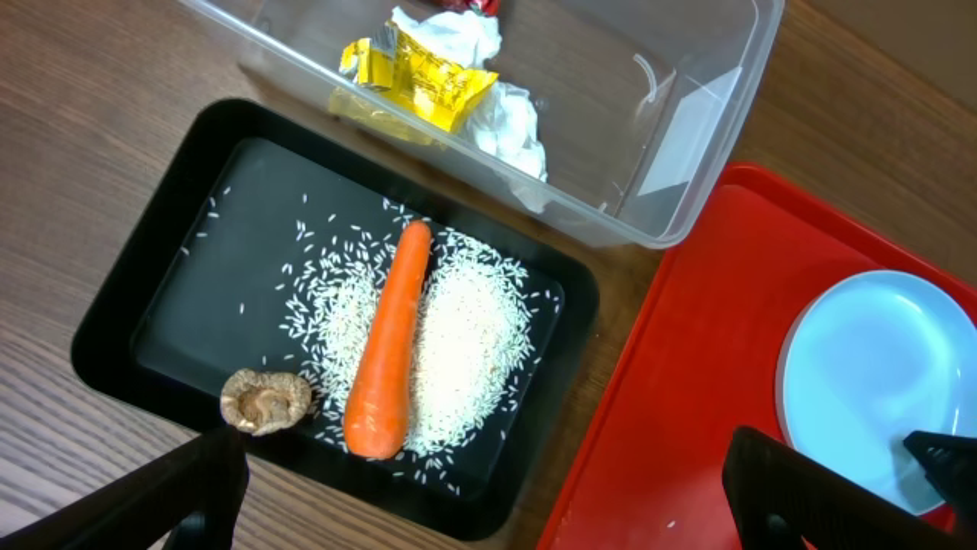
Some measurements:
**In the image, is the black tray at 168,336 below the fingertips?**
no

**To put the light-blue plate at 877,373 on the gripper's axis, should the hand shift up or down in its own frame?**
down

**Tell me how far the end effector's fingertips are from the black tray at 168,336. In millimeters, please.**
299 millimeters

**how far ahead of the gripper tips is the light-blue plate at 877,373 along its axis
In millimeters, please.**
249 millimeters

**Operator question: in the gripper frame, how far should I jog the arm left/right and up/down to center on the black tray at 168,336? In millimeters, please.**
left 204 millimeters and down 100 millimeters

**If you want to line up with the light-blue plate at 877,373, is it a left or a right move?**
right

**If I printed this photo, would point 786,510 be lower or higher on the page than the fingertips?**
lower

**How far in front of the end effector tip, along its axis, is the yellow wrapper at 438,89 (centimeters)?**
24.0 centimeters

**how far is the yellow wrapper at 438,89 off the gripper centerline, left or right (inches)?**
left 1.2 inches

